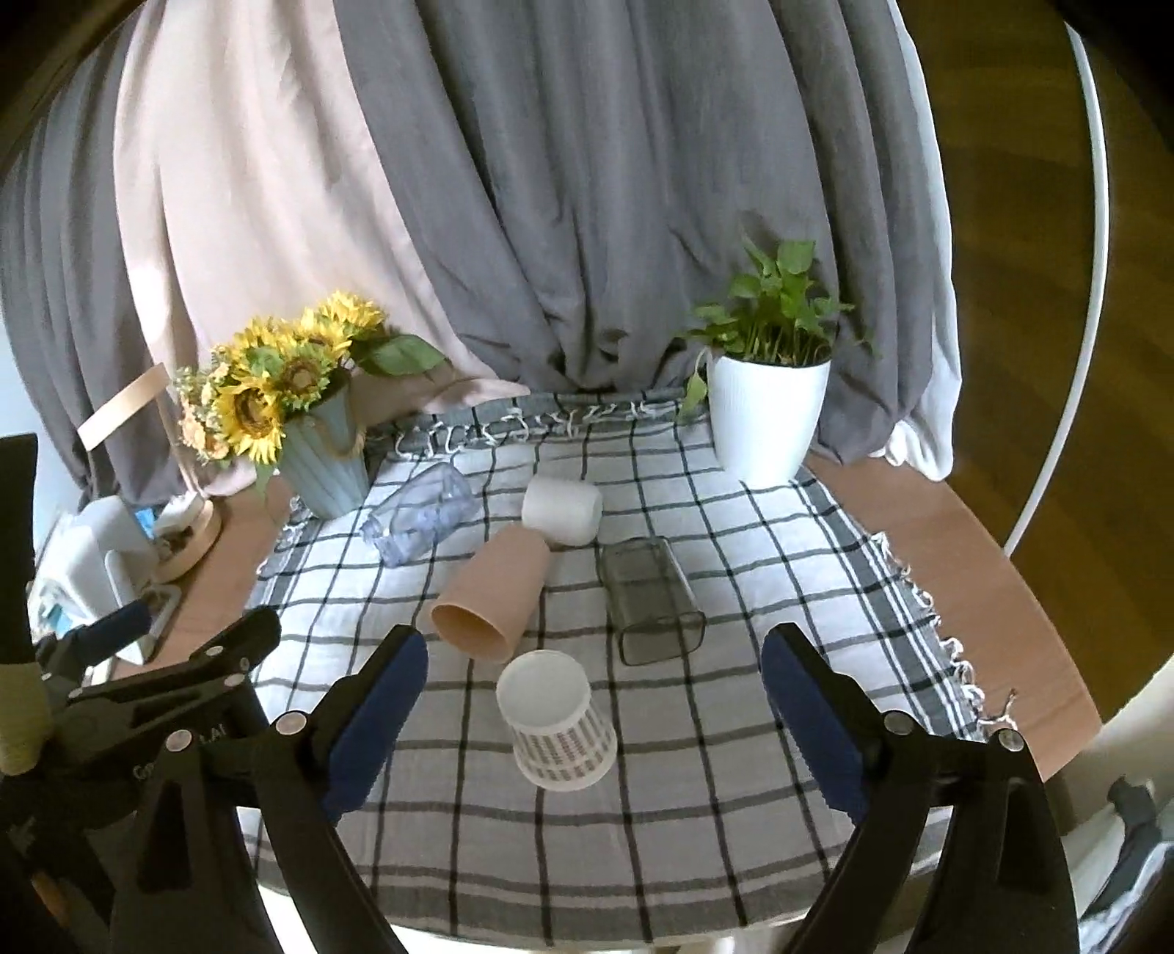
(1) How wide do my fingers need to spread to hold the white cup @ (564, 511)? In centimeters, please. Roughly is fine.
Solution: 8
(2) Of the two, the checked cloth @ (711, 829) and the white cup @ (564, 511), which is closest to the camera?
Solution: checked cloth
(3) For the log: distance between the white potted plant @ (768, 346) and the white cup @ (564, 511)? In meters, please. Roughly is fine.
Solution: 0.28
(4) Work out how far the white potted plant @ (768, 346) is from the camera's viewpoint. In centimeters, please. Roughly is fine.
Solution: 44
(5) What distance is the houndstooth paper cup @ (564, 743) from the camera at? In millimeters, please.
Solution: 225
